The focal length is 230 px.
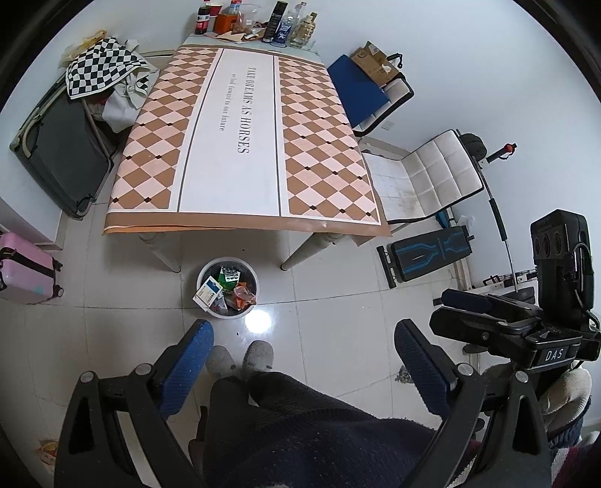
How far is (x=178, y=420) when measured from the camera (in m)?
0.77

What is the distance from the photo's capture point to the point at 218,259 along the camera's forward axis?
2.972ft

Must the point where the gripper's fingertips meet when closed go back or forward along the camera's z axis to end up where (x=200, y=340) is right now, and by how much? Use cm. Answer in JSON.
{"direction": "back", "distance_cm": 2.2}

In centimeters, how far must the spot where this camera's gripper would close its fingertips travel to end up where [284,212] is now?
41.1

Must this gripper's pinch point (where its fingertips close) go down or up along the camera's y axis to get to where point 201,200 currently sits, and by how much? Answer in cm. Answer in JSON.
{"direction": "up", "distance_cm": 14.7}

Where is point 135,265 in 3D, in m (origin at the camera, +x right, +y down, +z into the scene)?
(-0.829, 0.065, 0.929)

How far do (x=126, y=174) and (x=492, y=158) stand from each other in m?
2.25

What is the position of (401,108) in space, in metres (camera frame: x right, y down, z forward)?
(0.776, -1.142, 1.457)

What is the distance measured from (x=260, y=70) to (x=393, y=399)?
1915mm

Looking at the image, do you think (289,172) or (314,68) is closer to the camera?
(289,172)

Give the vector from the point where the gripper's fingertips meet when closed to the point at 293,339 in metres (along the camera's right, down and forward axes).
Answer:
(-0.052, 0.406, 0.997)

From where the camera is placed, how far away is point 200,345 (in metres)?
0.11

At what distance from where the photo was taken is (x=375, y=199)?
654 millimetres

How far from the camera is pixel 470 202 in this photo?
165.7 cm

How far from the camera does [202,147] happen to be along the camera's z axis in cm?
49.3

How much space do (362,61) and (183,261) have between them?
1.45 metres

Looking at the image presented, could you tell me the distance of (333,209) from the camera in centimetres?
57.5

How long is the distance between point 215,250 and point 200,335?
1076mm

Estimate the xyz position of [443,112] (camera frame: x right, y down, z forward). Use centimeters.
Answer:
(117.4, -118.4, 141.7)

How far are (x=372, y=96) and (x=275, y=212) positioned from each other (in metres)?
1.05

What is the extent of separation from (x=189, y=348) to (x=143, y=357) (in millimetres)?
1101

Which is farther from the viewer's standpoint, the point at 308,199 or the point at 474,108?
the point at 474,108

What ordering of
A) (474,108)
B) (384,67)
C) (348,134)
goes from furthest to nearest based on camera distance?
(474,108) > (384,67) > (348,134)

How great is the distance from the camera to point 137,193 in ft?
1.32

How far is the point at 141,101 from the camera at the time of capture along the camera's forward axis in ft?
2.41

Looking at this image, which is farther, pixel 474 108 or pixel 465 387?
pixel 474 108

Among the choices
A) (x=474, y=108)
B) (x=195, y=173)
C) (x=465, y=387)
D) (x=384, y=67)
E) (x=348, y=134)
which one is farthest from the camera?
(x=474, y=108)
